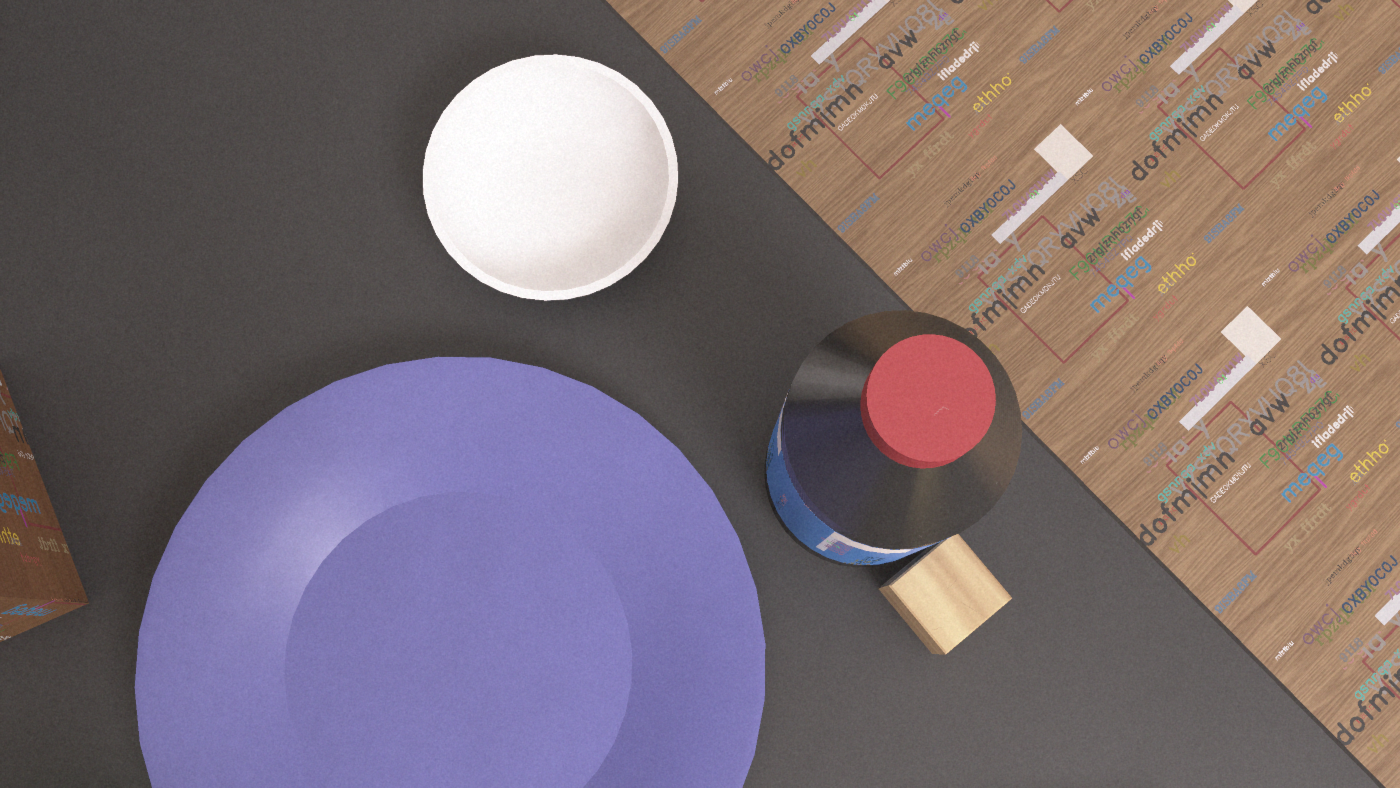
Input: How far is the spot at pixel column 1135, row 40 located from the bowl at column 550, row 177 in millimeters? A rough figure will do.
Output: It's about 1077 mm.
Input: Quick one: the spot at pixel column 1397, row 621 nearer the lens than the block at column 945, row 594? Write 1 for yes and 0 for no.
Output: 0
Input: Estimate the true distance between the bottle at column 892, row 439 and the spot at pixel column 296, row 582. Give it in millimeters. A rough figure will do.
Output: About 229 mm apart.
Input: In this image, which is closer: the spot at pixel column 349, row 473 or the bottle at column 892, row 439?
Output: I'd say the bottle at column 892, row 439.
